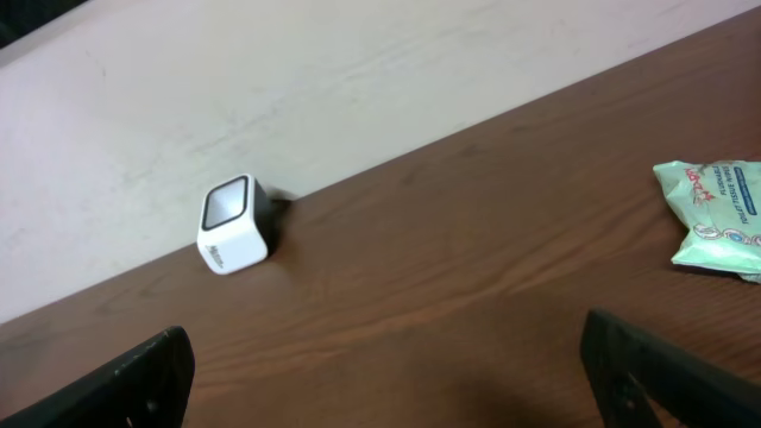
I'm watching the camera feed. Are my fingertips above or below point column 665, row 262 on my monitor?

The fingertips appear below point column 665, row 262 in the image.

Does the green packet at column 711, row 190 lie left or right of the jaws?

I'd say right.

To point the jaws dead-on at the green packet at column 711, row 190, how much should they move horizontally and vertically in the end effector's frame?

Go 23.9 cm to the right and 2.9 cm down.

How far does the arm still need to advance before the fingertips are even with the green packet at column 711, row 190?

Approx. 18.6 cm.

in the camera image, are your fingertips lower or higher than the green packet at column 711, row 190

The fingertips are lower in the camera image.

